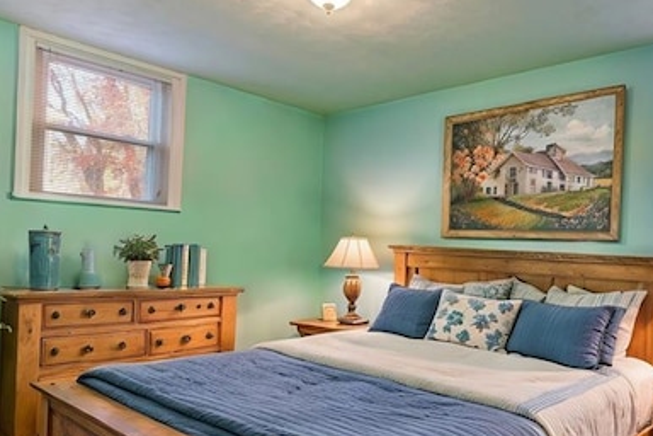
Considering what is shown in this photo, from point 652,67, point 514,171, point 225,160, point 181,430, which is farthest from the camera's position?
point 225,160

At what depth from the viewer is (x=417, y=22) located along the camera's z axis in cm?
298

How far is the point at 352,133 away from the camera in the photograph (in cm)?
488

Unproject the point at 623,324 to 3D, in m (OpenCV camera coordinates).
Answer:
(1.60, 0.57, 2.70)

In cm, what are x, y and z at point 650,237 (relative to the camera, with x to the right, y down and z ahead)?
(191, 11, 295)

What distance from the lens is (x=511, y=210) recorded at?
365 cm

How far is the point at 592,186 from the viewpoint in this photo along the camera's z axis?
3.22m

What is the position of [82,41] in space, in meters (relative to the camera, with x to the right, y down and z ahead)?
(-1.48, -1.08, 3.71)

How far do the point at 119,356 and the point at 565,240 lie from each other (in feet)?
9.45

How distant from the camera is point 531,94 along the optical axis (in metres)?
3.61

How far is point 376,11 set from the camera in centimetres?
288

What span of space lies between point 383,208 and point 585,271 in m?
1.87

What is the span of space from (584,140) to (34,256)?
3.36m

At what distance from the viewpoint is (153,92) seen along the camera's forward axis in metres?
4.19

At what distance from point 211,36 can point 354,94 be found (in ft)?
4.48

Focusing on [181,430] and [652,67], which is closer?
[181,430]

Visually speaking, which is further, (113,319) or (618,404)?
(113,319)

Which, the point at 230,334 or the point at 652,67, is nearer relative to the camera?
the point at 652,67

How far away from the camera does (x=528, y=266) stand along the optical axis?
11.0ft

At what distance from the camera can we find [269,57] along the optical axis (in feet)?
12.2

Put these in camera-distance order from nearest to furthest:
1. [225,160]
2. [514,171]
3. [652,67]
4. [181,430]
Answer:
[181,430]
[652,67]
[514,171]
[225,160]

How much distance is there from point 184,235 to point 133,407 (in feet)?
7.04

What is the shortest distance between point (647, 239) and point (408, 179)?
1917 millimetres
